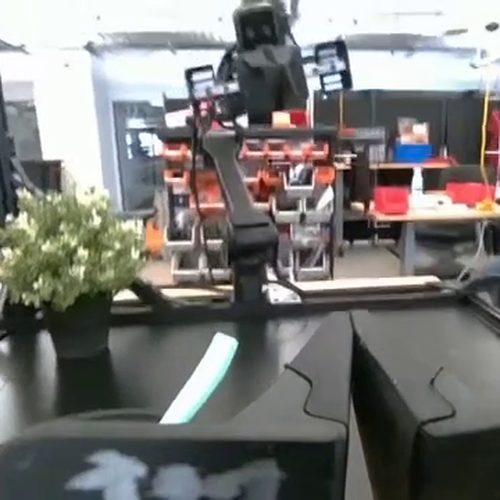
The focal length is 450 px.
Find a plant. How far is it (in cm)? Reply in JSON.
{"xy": [71, 249], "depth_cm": 49.7}
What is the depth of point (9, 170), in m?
0.62
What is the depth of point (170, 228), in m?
2.21
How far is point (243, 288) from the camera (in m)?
0.71
